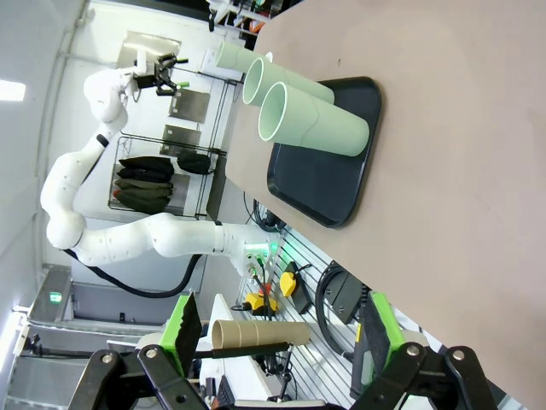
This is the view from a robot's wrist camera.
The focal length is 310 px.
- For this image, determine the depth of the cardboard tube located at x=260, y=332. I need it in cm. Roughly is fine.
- 71 cm
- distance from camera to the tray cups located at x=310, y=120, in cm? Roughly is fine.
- 41 cm
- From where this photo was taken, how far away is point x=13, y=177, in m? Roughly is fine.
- 2.62 m
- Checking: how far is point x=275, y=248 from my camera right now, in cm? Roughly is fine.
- 100 cm
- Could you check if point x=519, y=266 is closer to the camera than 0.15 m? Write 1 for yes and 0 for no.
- 0
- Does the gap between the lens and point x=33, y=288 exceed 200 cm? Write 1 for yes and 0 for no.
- 1
